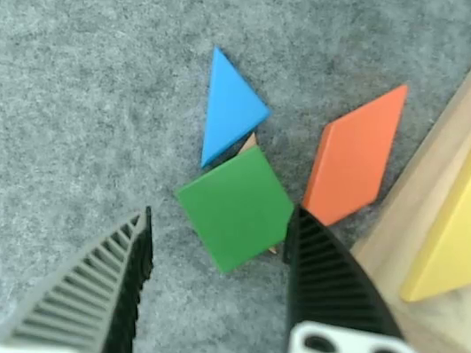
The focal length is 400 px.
Input: Edge to edge, how wide is the orange parallelogram, in cm?
Output: 2.4 centimetres
Input: I'd like the distance from the camera to the blue triangle. Measure in cm.
Output: Around 14.0 centimetres.
Input: Please tell me how long the orange parallelogram is. Measure in cm.
Output: About 4.4 centimetres, I think.
